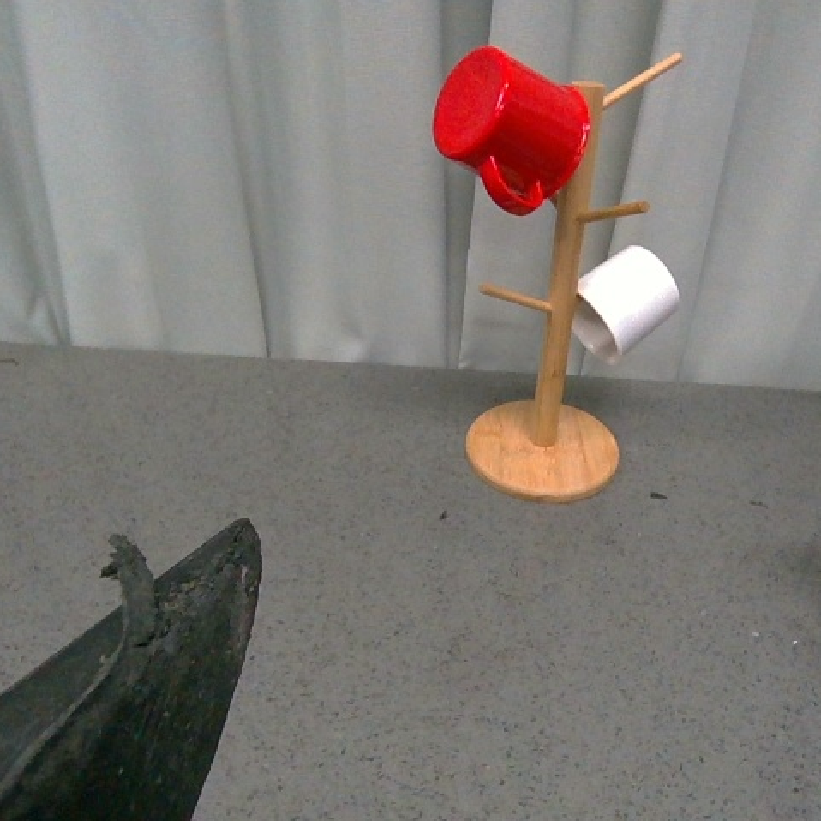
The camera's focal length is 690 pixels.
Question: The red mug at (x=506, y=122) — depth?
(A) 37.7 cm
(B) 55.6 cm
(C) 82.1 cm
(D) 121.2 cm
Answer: A

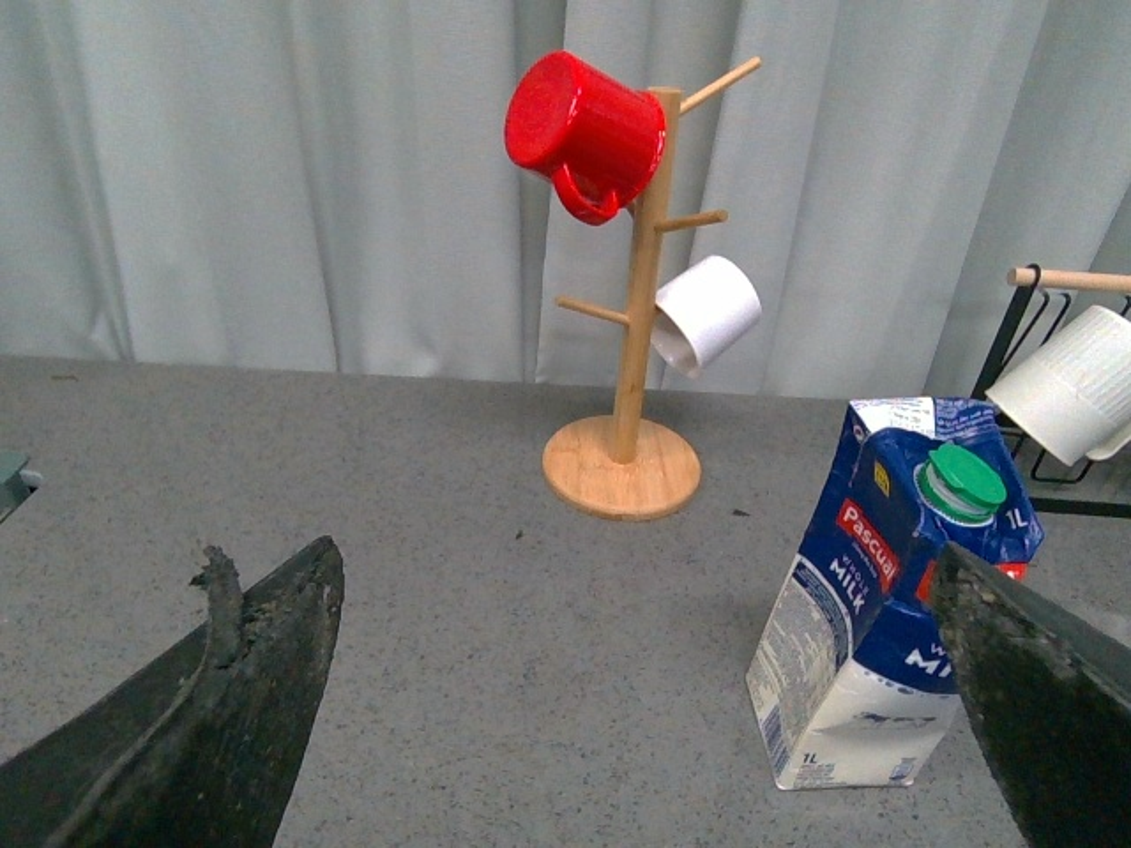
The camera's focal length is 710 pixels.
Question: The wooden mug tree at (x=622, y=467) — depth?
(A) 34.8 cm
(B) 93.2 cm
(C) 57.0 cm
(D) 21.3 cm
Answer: C

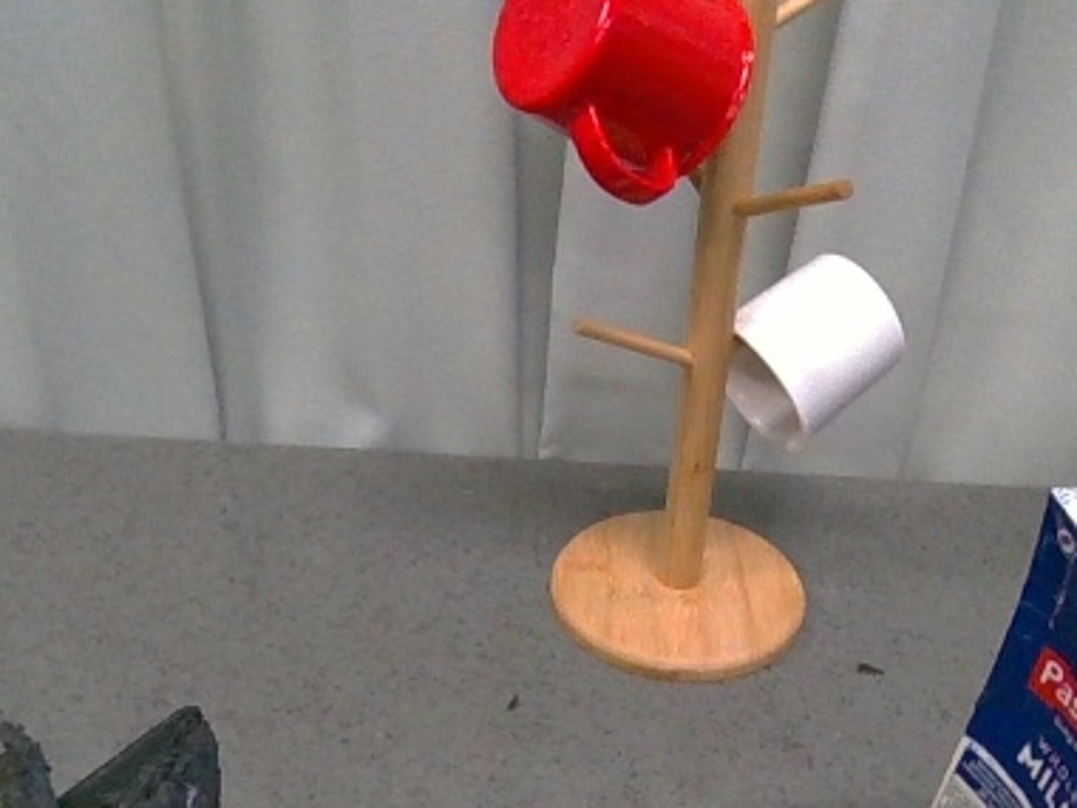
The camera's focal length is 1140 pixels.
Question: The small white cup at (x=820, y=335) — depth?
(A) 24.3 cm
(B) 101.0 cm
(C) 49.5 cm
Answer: C

